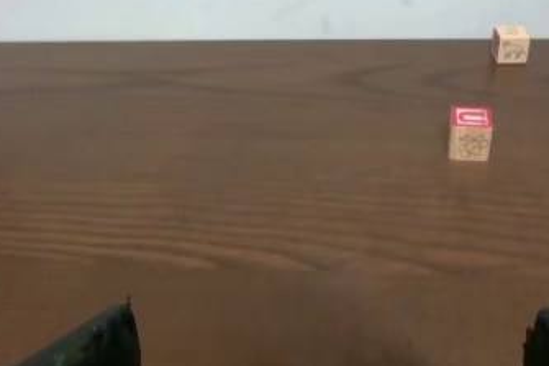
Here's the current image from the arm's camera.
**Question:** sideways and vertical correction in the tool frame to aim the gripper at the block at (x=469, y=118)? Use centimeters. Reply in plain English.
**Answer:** Go 10.1 cm right and 8.3 cm down.

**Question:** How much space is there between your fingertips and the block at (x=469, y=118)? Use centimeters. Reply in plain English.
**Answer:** Close to 32.2 cm.

